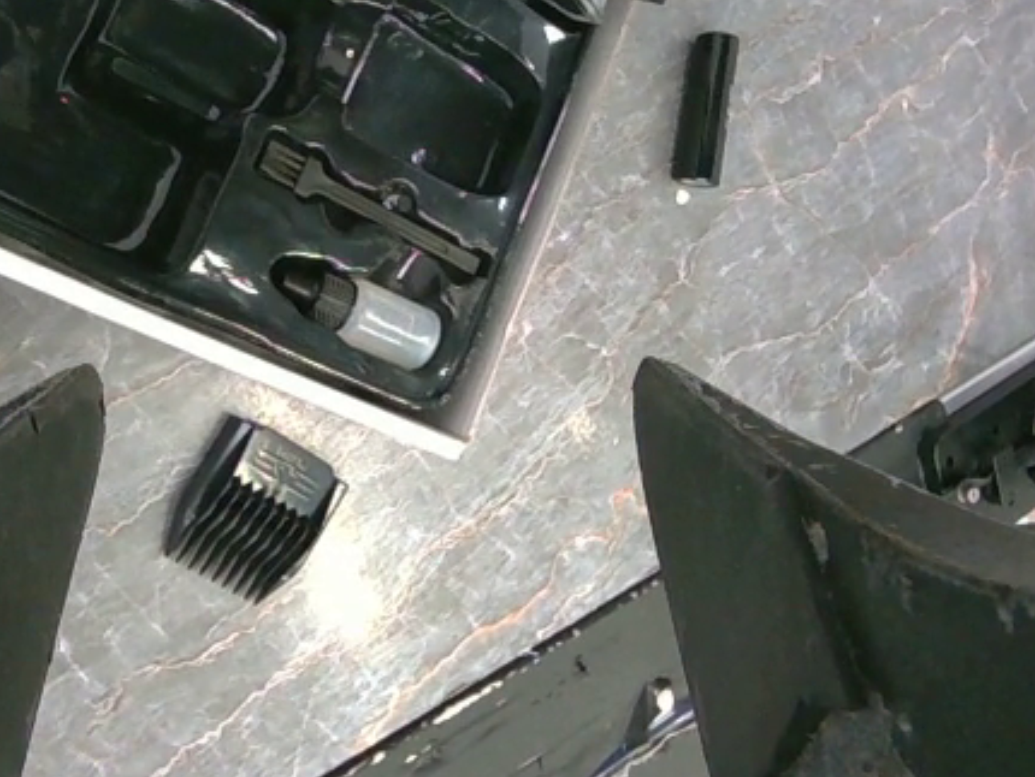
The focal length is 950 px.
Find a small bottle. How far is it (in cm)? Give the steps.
Pixel: (381, 323)
Edge pixels: (275, 278), (437, 348)
Span in pixels = sqrt((437 - 275)^2 + (348 - 278)^2) = 176 px
True span: about 5.6 cm
Depth = focal length * true span / span in pixels = 950 * 5.6 / 176 = 30.2 cm
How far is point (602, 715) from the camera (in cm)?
39.4
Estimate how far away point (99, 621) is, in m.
0.308
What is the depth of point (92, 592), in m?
0.307
